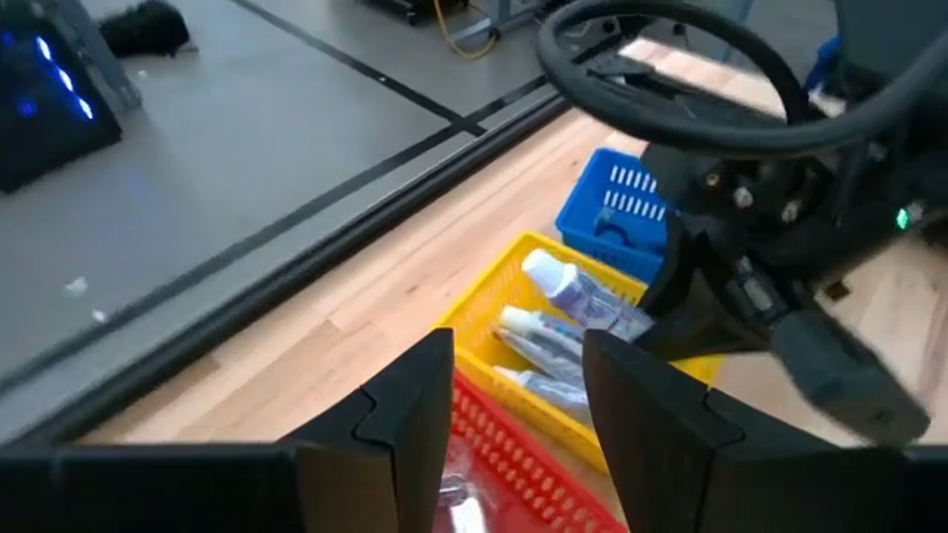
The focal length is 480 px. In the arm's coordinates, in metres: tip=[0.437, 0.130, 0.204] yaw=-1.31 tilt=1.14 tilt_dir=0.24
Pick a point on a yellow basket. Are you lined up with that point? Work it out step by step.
Yellow basket: at (504, 274)
Spot straight below the gripper: below the picture
Offset right in the picture ≈ 0.015 m
Offset up in the picture ≈ 0.179 m
Picture right, in the arm's axes = (cos(yaw), sin(yaw)) = (cos(-1.31), sin(-1.31)) = (0.258, -0.966)
Picture up, in the arm's axes = (-sin(yaw), cos(yaw)) = (0.966, 0.258)
Move = offset right × picture right + offset up × picture up = 0.015 × (0.258, -0.966) + 0.179 × (0.966, 0.258) = (0.177, 0.032) m
Goal = tip + move = (0.437, 0.130) + (0.177, 0.032) = (0.614, 0.162) m
Distance to move = √(0.177² + 0.032²) = 0.180 m
Lined up (within 0.02 m)? 0.180 ≥ 0.02, so no
